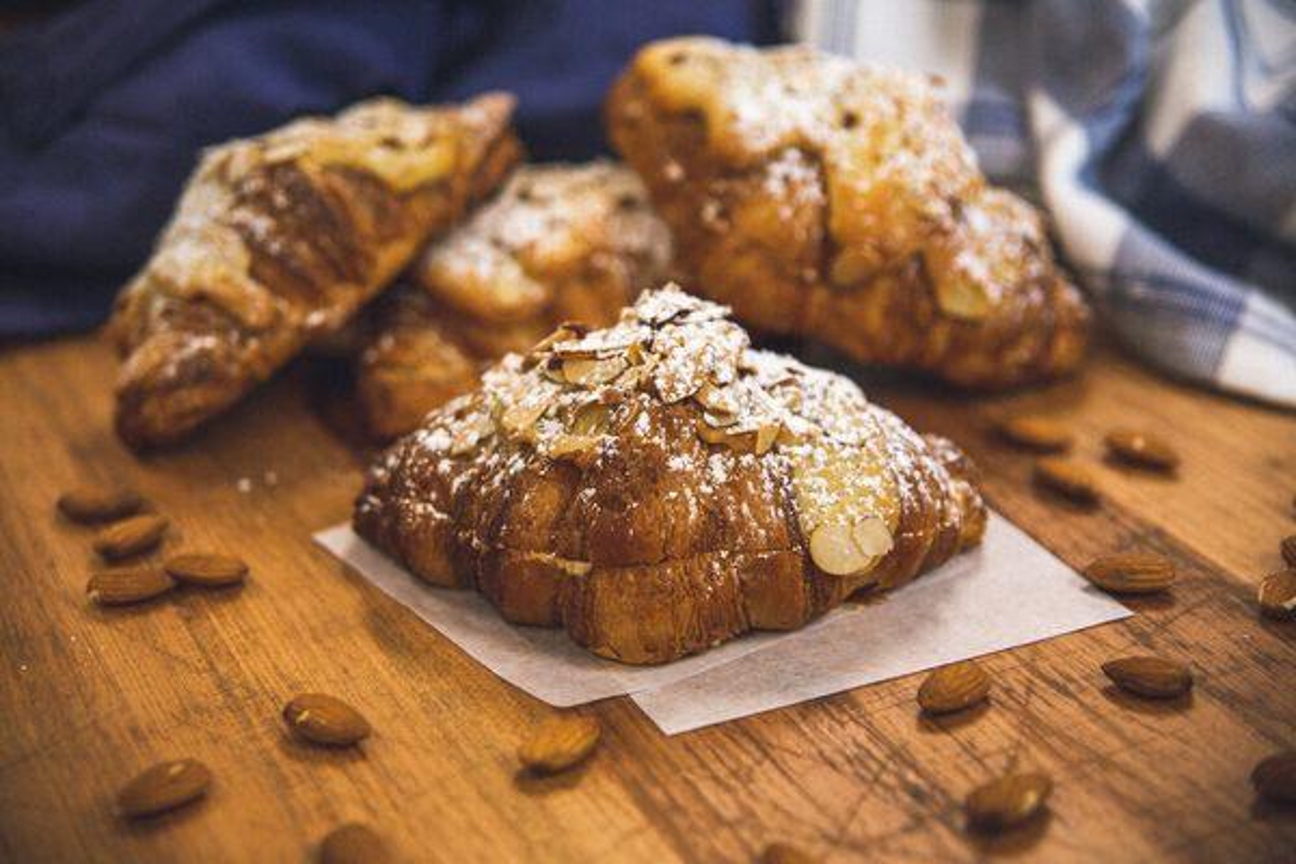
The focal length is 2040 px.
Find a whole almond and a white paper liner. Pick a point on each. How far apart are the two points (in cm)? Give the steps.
Whole almond: at (165, 787), depth ≈ 41.7 cm
White paper liner: at (776, 664), depth ≈ 45.8 cm
Gap across the image ≈ 12.9 cm
Depth gap = 45.8 - 41.7 = 4.1 cm
Straight-line distance = √(gap across the image² + depth gap²) = √(12.9² + 4.1²) = 13.5 cm
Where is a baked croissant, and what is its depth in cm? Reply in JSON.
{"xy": [666, 487], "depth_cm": 45.3}
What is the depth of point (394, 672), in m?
0.459
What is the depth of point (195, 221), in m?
0.560
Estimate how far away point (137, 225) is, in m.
0.634
